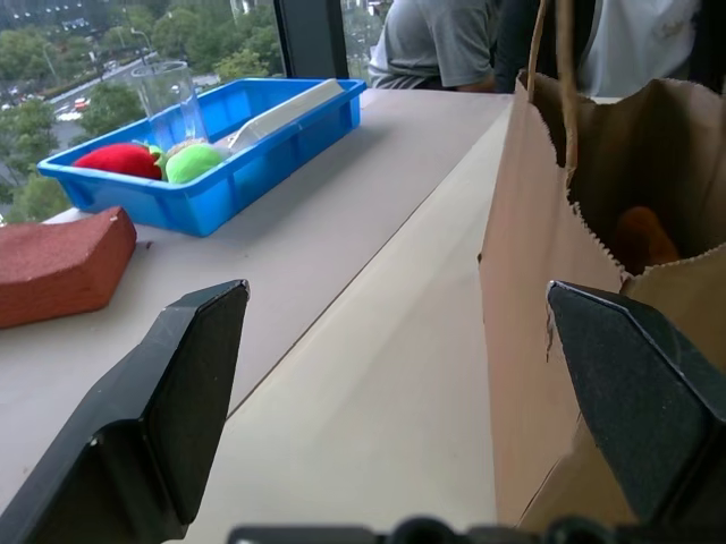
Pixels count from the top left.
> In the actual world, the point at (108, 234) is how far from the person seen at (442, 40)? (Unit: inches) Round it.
The distance is about 34in.
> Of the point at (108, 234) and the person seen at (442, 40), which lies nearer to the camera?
It's the point at (108, 234).
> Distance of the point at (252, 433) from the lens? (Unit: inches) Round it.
Approximately 10in.
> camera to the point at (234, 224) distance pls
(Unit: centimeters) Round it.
Depth: 46cm.
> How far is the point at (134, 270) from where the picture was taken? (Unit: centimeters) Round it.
Approximately 40cm.
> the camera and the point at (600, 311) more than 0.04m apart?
yes
